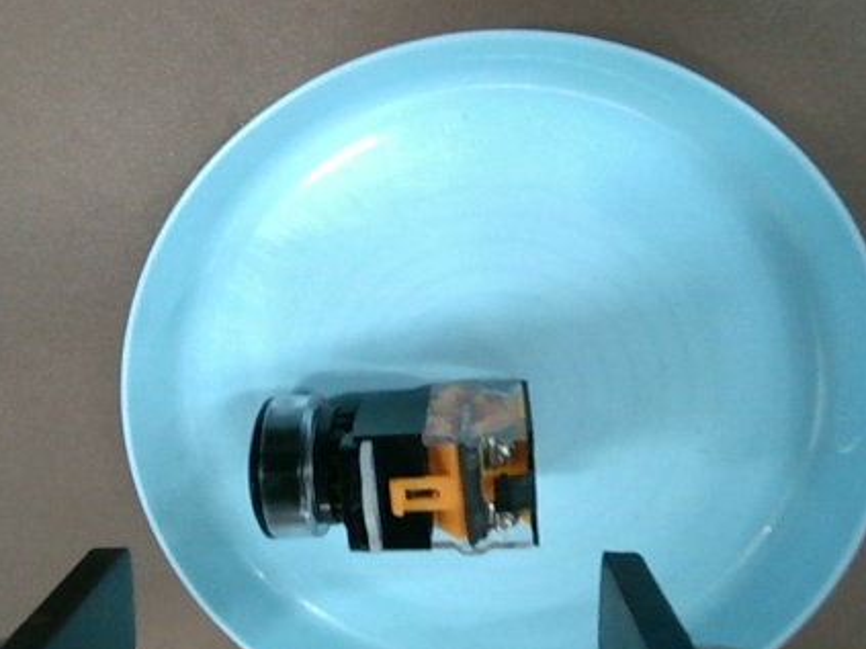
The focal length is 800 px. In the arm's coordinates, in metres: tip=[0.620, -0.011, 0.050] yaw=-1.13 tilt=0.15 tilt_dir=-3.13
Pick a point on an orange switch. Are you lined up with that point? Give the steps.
Orange switch: at (402, 490)
Going straight down, the gripper lands at: (375, 551)
Gap right in the picture ~ 0.006 m
Gap up in the picture ~ 0.015 m
Picture right, in the arm's axes = (cos(yaw), sin(yaw)) = (cos(-1.13), sin(-1.13)) = (0.427, -0.904)
Picture up, in the arm's axes = (-sin(yaw), cos(yaw)) = (0.904, 0.427)
Move = gap right * picture right + gap up * picture up = 0.006 * (0.427, -0.904) + 0.015 * (0.904, 0.427) = (0.016, 0.001) m
New position = tip + move = (0.620, -0.011) + (0.016, 0.001) = (0.636, -0.010) m
Distance to move = sqrt(0.016**2 + 0.001**2) = 0.016 m
Lined up (within 0.02 m)? 0.016 < 0.02, so yes
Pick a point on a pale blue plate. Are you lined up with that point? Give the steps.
Pale blue plate: at (735, 226)
Going straight down, the gripper lands at: (375, 551)
Gap right in the picture ~ 0.084 m
Gap up in the picture ~ 0.070 m
Picture right, in the arm's axes = (cos(yaw), sin(yaw)) = (cos(-1.13), sin(-1.13)) = (0.427, -0.904)
Picture up, in the arm's axes = (-sin(yaw), cos(yaw)) = (0.904, 0.427)
Move = gap right * picture right + gap up * picture up = 0.084 * (0.427, -0.904) + 0.070 * (0.904, 0.427) = (0.099, -0.046) m
New position = tip + move = (0.620, -0.011) + (0.099, -0.046) = (0.719, -0.057) m
Distance to move = sqrt(0.099**2 + (-0.046)**2) = 0.109 m
Lined up (within 0.02 m)? 0.109 >= 0.02, so no
